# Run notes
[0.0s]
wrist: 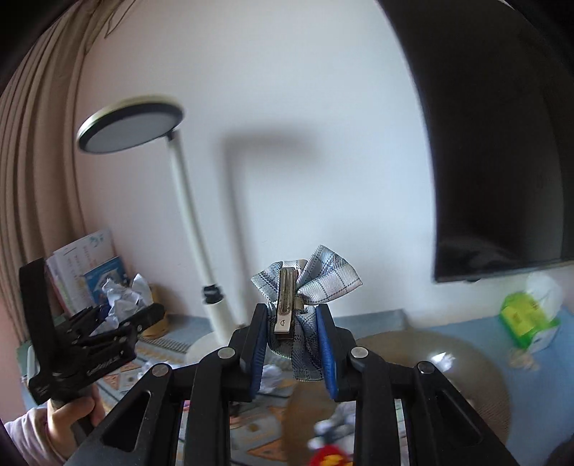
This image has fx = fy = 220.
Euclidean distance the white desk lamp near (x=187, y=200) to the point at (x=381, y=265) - 35 centimeters
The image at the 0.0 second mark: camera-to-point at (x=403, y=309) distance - 38 centimeters
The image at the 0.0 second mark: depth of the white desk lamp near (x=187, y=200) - 34 centimeters
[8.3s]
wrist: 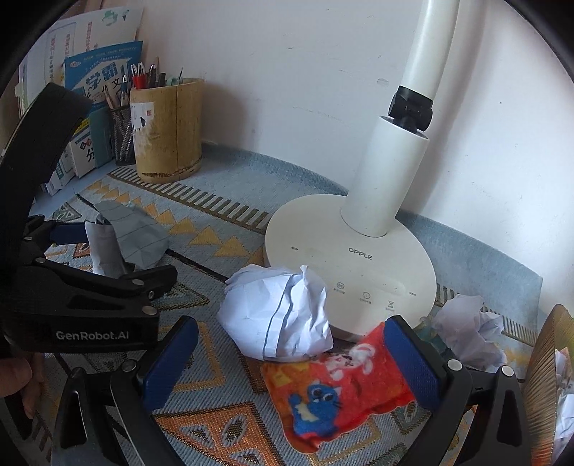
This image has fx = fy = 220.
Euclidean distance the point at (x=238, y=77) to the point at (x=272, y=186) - 15 centimeters
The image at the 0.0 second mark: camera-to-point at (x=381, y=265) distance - 36 centimeters
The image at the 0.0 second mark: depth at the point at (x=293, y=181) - 36 centimeters
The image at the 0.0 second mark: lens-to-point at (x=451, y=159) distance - 19 centimeters
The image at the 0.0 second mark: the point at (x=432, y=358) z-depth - 24 centimeters
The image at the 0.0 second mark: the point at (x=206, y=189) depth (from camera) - 40 centimeters
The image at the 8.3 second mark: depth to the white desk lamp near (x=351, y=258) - 17 centimeters
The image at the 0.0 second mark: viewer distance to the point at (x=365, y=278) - 38 centimeters
